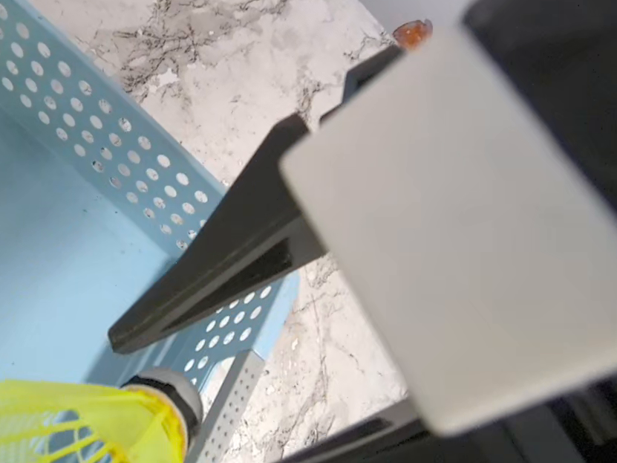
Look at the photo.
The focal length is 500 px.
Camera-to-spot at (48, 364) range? 26.5 cm
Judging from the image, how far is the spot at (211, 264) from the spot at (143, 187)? 20.5 cm
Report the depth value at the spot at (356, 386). 42.0 cm
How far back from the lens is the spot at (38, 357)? 26.2 cm
